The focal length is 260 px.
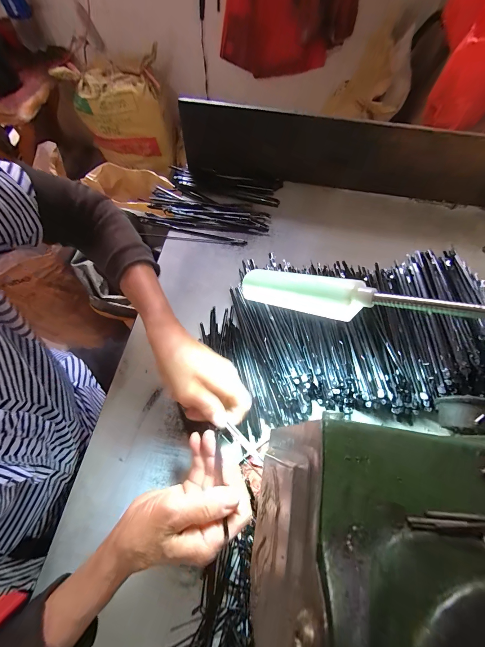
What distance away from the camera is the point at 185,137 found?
45.4 cm

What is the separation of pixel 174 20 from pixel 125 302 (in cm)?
117.4

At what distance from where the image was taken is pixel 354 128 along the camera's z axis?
1.334ft

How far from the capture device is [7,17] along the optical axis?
1.00m

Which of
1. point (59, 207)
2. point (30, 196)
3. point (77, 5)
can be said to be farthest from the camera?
point (77, 5)

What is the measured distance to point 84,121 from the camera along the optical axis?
111.1 cm

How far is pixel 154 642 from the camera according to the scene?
0.792ft

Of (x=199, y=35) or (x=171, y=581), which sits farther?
(x=199, y=35)

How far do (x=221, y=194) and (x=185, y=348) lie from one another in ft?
1.13

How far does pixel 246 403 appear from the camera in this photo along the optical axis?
0.863 ft

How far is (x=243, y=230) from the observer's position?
440 millimetres

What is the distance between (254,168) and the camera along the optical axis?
48.0 centimetres

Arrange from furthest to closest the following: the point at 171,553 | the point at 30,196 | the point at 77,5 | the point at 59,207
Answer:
the point at 77,5
the point at 59,207
the point at 30,196
the point at 171,553

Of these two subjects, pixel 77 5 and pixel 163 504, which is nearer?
pixel 163 504

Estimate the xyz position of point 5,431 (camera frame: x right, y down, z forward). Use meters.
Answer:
(-0.202, 0.092, 0.218)

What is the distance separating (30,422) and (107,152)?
1.48 meters

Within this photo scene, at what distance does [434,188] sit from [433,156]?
77 millimetres

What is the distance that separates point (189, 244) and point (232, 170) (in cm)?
18.0

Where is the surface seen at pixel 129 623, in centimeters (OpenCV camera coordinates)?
(-11.0, 29.1, 24.8)

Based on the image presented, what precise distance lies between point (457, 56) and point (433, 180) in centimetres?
30.5

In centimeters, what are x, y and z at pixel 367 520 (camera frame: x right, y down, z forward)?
(3.1, 4.9, 6.4)

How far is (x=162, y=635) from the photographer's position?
0.794ft
